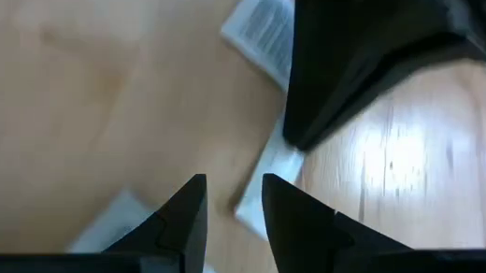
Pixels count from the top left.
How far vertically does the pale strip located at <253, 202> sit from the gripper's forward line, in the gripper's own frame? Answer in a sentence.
The pale strip located at <253, 202> is 13 millimeters down.
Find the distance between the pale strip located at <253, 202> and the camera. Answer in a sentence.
The depth is 127 millimeters.
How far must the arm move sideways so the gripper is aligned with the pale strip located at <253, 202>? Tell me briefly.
Should be 7 millimeters right.
